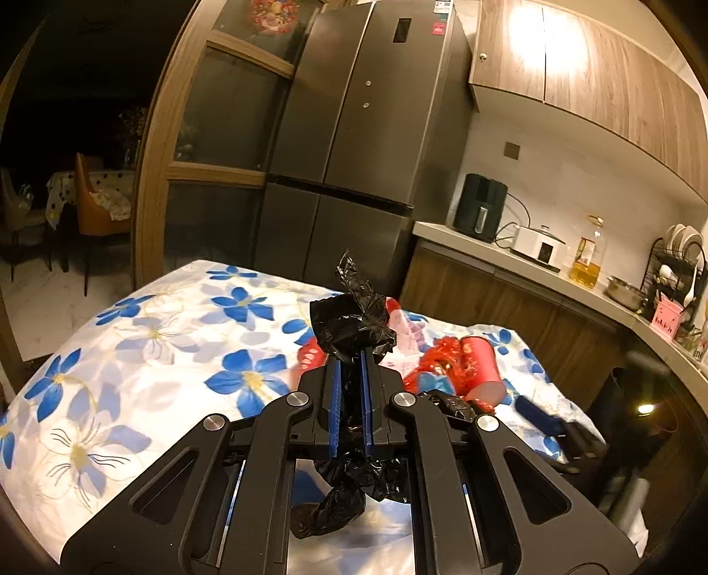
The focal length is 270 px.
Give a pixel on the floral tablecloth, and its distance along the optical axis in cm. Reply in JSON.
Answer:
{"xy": [146, 350], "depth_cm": 22.3}

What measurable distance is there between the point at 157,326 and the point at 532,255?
4.096ft

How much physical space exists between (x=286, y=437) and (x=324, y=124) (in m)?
1.14

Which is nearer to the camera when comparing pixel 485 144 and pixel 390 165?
pixel 390 165

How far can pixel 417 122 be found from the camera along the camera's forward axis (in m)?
0.79

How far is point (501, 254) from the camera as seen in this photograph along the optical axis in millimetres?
839

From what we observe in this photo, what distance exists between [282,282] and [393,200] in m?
0.54

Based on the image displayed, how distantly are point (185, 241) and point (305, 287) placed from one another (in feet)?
2.73

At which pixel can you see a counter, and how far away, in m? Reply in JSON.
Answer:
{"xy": [522, 266], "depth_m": 0.805}

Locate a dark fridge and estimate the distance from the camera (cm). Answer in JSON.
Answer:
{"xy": [354, 168], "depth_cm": 93.8}

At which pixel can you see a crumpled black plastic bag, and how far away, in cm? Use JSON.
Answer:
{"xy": [352, 325], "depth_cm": 11.7}

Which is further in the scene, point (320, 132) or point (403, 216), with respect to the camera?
point (320, 132)

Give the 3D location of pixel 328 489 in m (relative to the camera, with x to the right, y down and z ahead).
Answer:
(-0.017, 0.155, 0.156)

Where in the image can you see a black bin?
(655, 407)

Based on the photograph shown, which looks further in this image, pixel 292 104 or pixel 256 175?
pixel 256 175

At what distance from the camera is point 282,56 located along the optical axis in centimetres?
97.6

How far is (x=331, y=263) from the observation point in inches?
41.93

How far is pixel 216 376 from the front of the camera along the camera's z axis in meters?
0.23

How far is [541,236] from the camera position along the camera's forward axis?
94.0 centimetres

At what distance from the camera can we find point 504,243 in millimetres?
1224

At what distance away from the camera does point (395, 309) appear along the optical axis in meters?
0.32

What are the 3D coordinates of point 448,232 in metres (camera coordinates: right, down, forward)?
(0.368, -0.186, 0.965)
